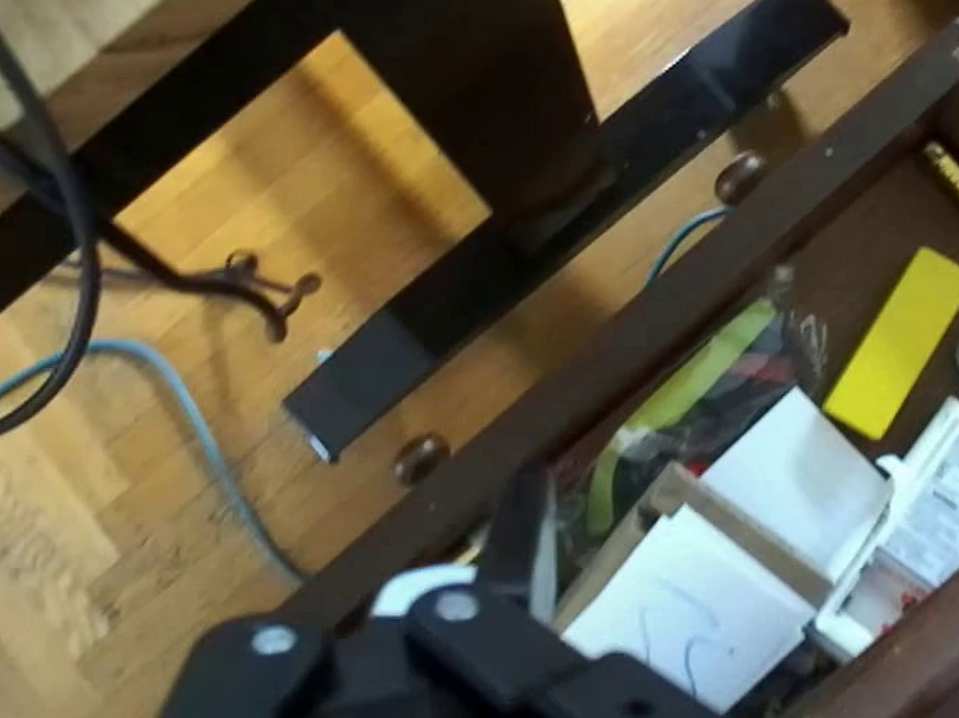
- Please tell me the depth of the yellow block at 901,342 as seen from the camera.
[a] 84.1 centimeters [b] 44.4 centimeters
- b
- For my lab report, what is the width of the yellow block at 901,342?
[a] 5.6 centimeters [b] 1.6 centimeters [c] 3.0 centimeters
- c
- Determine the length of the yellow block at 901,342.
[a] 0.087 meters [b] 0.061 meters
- a
